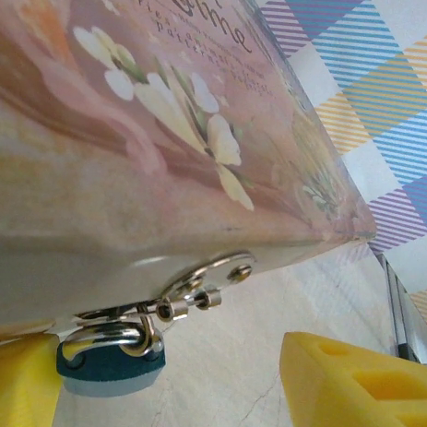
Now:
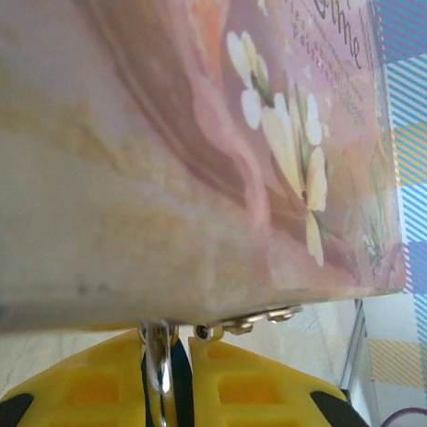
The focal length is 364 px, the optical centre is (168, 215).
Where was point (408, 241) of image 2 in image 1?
[401, 185]
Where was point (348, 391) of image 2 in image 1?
[408, 346]
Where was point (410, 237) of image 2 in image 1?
[402, 181]
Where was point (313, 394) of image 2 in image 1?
on the gripper
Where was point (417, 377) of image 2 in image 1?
out of view
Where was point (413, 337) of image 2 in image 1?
out of view
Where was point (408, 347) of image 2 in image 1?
out of view
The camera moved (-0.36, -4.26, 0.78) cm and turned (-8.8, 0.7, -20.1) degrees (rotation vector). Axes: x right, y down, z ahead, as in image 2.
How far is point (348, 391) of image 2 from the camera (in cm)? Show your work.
Same point in image 1: (408, 346)
Lens distortion: small
Corrected for the turn = (408, 346) rotated by (8.8, -0.7, 20.1) degrees = (342, 354)
Parallax in y = 354 - 391 = -37 px
Pixels from centre = 354 - 215 = 139 px
Depth = (focal length × move down - pixels from centre × move ahead) / parallax = (364 × (-4.26) - 139 × 0.78) / (-37) = (-1550.64 - 108.42) / (-37) = -1659.06 / (-37) = 44.8 cm
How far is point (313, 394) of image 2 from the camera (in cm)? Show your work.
Same point in image 1: it moves with the camera, so can't triangulate
Depth ≈ 6.1 cm
